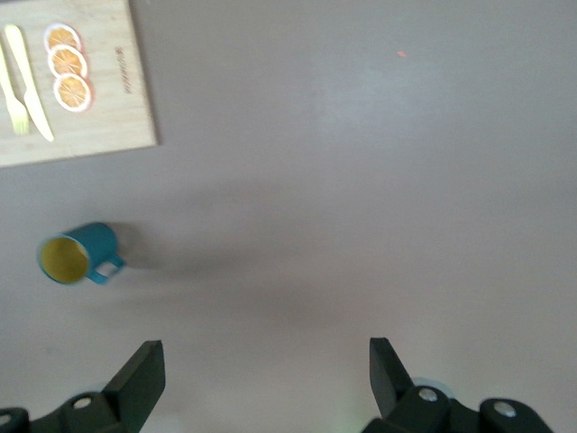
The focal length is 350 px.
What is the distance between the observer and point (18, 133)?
0.57 m

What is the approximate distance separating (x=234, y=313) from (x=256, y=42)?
1.549 feet

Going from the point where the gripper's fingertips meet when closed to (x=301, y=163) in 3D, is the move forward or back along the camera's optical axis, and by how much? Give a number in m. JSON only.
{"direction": "forward", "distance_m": 0.428}

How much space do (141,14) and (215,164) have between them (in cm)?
25.8

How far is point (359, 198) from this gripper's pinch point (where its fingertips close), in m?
0.47

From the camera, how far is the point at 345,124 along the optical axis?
57.5 centimetres

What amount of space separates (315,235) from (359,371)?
0.942 feet

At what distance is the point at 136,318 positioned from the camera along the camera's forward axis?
0.67 m

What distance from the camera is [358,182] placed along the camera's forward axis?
59.6 centimetres

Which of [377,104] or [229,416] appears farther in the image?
[229,416]

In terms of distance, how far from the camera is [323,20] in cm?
54.1

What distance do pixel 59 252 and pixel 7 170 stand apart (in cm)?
18.5

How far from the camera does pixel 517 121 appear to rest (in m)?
0.57

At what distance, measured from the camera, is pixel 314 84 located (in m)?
0.56

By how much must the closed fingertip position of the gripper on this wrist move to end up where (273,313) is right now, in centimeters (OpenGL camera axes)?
(-2.1, -11.9, -49.0)

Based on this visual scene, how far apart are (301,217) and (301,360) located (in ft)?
0.93

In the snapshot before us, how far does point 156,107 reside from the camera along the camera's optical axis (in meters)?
0.58

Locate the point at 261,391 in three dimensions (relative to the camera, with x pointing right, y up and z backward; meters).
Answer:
(-0.058, -0.345, -0.692)

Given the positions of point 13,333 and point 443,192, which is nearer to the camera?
point 443,192

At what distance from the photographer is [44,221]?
2.048 feet

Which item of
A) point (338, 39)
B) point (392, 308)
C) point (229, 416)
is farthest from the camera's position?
point (229, 416)

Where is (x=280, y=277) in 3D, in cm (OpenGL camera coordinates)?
(-1.8, -10.8, -63.8)

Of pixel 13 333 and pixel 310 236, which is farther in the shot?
pixel 13 333

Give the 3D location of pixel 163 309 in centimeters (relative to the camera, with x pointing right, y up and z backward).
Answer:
(-24.1, -17.4, -65.9)

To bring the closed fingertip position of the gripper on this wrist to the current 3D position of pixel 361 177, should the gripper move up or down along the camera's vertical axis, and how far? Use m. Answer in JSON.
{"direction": "up", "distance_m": 0.129}

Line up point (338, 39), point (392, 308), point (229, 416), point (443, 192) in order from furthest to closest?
point (229, 416) → point (392, 308) → point (443, 192) → point (338, 39)

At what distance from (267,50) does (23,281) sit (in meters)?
0.61
